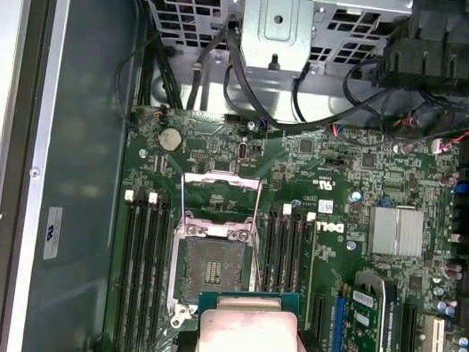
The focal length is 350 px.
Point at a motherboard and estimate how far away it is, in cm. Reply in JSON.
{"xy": [228, 208], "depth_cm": 31.7}
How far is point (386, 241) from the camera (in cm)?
30.6
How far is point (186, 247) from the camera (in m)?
0.312
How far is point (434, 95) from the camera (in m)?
0.265
